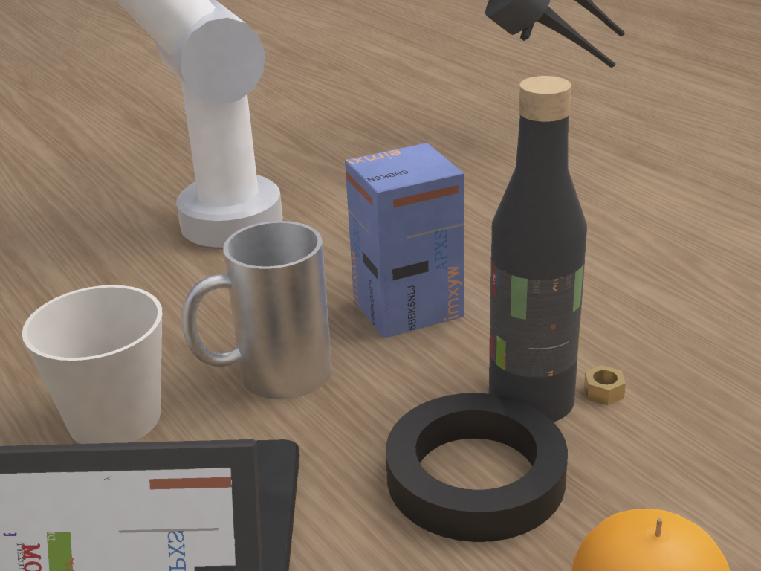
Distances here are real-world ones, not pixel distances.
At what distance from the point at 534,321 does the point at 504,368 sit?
4.7 cm

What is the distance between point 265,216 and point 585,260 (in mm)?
287

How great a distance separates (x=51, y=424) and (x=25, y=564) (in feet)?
1.114

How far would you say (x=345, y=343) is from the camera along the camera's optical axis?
787 millimetres

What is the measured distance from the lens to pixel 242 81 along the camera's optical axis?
0.858 metres

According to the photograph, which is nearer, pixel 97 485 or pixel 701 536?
pixel 97 485

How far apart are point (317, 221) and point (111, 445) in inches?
23.25

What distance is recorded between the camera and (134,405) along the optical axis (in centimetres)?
67.9

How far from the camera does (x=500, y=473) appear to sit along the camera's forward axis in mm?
654

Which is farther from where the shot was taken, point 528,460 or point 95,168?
point 95,168

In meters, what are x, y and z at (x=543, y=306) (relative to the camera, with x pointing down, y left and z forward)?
(0.013, -0.103, 0.645)

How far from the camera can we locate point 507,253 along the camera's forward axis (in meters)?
0.636

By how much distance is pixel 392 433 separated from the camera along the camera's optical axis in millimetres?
656

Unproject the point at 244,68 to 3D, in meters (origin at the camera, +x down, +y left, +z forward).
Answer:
(-0.182, 0.114, 0.853)

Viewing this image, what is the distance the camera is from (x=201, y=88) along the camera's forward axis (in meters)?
0.845

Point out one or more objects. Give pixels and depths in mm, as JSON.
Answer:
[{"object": "mug", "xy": [271, 310], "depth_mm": 692}, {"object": "cup", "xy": [106, 381], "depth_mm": 653}]

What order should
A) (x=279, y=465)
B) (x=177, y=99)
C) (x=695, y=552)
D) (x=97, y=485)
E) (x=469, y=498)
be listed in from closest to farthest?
(x=97, y=485) < (x=695, y=552) < (x=469, y=498) < (x=279, y=465) < (x=177, y=99)

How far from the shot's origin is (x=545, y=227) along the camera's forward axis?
0.621 meters
